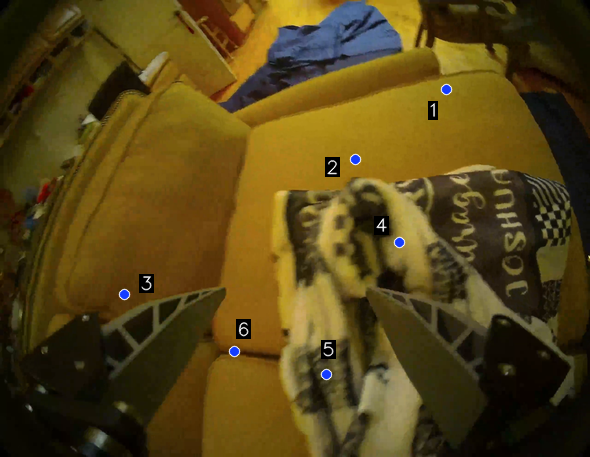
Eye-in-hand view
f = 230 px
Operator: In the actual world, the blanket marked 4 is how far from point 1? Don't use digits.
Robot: Four hundred fifty millimetres
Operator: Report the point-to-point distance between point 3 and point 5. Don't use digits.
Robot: Four hundred nineteen millimetres
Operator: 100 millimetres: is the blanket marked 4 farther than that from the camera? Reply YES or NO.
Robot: YES
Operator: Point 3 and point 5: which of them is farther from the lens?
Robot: Point 3
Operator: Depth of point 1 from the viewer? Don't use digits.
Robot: Four hundred five millimetres
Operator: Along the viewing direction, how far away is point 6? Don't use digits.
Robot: Four hundred eight millimetres
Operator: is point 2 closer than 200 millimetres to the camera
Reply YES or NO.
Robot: NO
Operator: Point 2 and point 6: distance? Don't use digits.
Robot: Four hundred thirty-four millimetres
